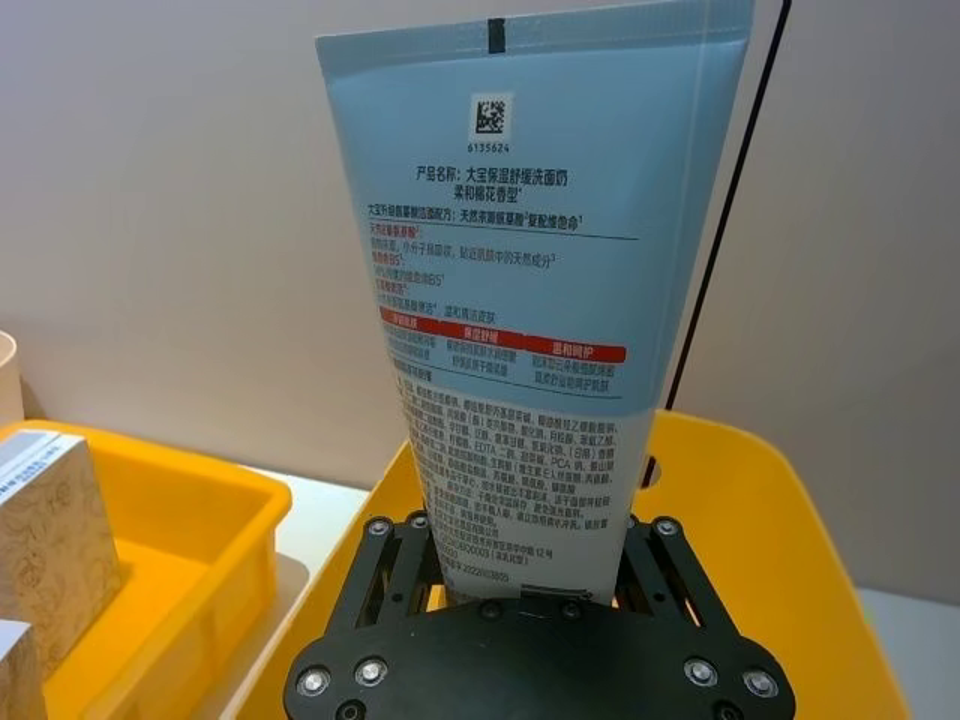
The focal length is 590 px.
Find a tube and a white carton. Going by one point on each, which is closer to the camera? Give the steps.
Tube: pixel (531, 158), depth ~ 9.0 cm
White carton: pixel (57, 554), depth ~ 27.7 cm
Compare the depths: 9.0 < 27.7
Closer: tube
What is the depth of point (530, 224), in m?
0.095
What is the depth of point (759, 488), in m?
0.341
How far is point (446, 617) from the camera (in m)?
0.119
